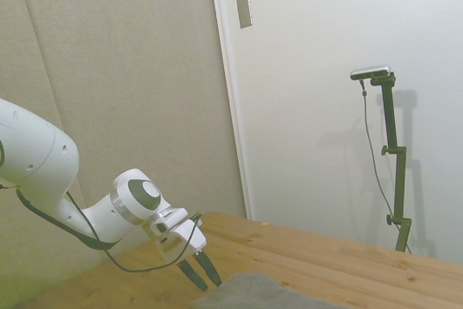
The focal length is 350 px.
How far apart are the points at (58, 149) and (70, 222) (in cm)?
18.9
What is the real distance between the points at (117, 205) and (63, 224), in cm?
10.4
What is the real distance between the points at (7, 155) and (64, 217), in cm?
20.4
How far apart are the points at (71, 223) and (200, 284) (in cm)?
35.5
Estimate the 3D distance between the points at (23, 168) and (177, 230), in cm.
34.2
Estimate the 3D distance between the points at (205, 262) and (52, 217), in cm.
33.5
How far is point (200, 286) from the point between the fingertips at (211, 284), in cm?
4.3
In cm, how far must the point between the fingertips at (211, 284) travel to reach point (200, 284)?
4.3
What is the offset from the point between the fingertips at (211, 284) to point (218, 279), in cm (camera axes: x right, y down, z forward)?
2.2, -2.4, -3.5
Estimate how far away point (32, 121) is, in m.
0.513
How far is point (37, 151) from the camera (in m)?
0.513
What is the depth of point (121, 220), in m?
0.729
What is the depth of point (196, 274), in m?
0.895
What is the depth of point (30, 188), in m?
0.552
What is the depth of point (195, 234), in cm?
78.7
